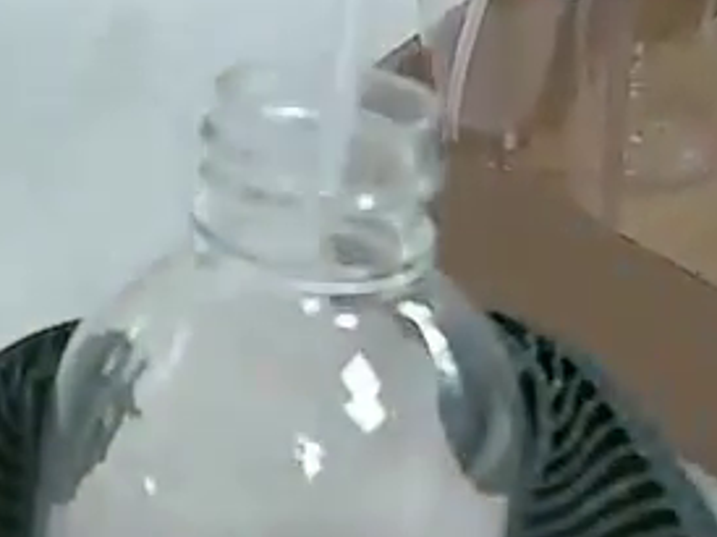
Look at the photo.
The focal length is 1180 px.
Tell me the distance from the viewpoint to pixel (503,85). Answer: 23.8 centimeters
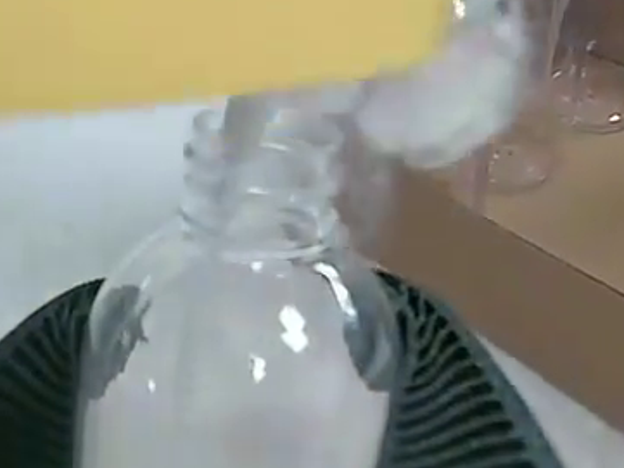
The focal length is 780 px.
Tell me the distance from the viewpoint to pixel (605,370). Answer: 22.9 centimeters
